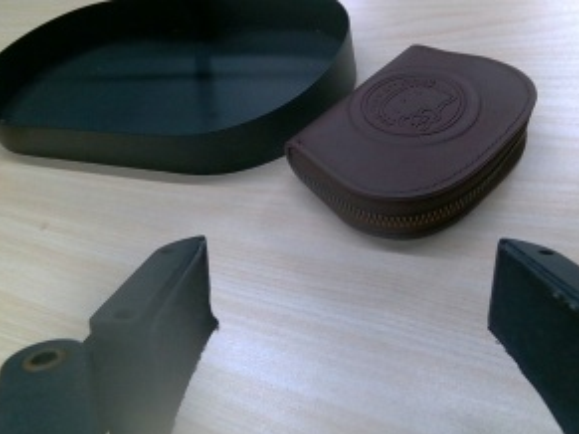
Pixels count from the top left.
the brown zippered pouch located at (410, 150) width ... 4.2 in.
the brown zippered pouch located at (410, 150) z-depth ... 7.2 in.
